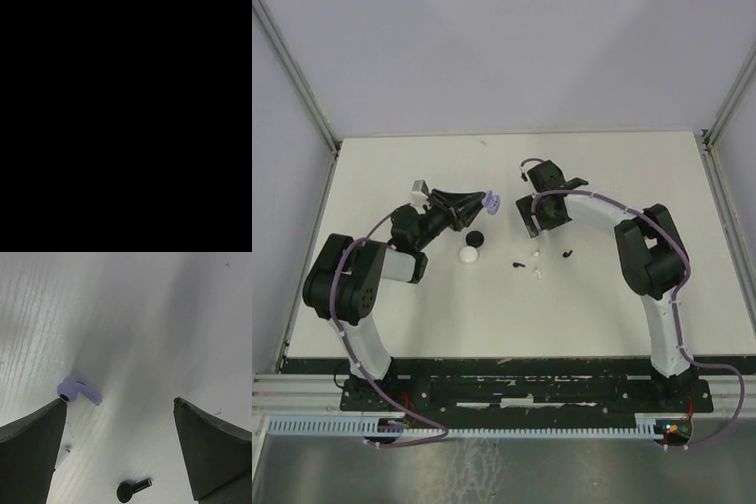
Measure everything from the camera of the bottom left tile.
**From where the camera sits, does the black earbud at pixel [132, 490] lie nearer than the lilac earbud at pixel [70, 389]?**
No

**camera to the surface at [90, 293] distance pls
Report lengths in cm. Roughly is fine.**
12 cm

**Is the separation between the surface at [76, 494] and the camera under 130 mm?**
No

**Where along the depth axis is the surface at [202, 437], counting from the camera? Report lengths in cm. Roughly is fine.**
10 cm

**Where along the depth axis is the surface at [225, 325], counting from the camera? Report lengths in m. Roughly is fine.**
0.14 m

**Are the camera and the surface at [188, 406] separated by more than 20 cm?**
No

